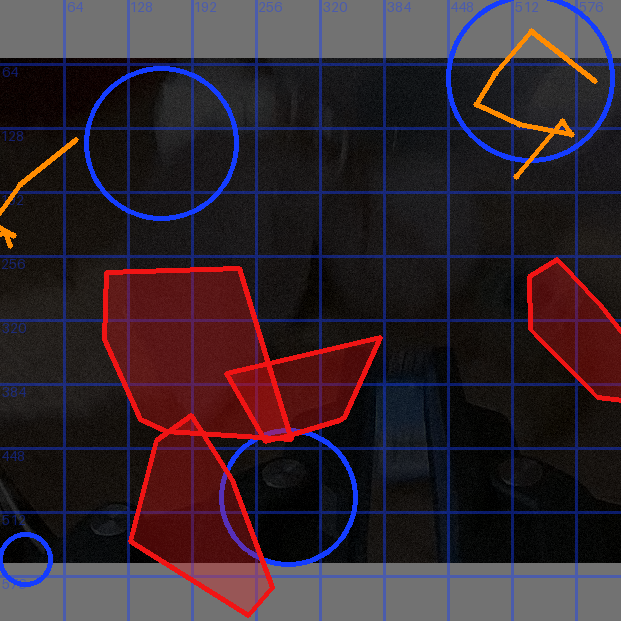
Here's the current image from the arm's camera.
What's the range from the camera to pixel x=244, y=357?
Around 20.6 cm.
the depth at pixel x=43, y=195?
Around 35.3 cm.
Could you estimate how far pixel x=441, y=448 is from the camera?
Around 8.8 cm.
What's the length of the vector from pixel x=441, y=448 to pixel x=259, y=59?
Around 39.0 cm.
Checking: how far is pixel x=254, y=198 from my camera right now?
Around 19.6 cm.
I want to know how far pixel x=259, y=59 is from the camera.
Around 40.3 cm.
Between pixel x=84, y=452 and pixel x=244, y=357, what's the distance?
Around 8.3 cm.
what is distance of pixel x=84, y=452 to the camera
Around 21.2 cm.
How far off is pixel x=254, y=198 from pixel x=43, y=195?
Around 23.5 cm.
